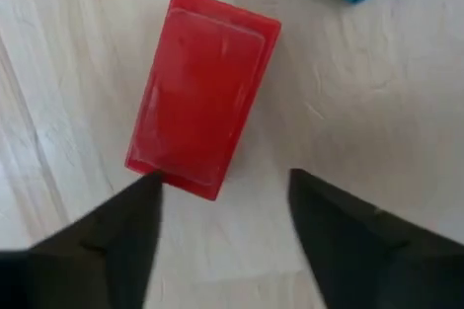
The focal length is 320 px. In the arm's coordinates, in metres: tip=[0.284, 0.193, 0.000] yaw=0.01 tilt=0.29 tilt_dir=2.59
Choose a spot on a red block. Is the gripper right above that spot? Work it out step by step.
Red block: at (202, 91)
Going straight down, the gripper lands at: (235, 172)
Gap right in the image ≈ -0.008 m
Gap up in the image ≈ 0.032 m
Image right, in the arm's axes = (cos(yaw), sin(yaw)) = (cos(0.01), sin(0.01)) = (1.000, 0.010)
Image up, in the arm's axes = (-sin(yaw), cos(yaw)) = (-0.010, 1.000)
Move = gap right × image right + gap up × image up = -0.008 × (1.000, 0.010) + 0.032 × (-0.010, 1.000) = (-0.008, 0.032) m
Target = tip + move = (0.284, 0.193) + (-0.008, 0.032) = (0.276, 0.225) m
Distance to move = √((-0.008)² + 0.032²) = 0.033 m
Lined up (within 0.02 m)? 0.033 ≥ 0.02, so no
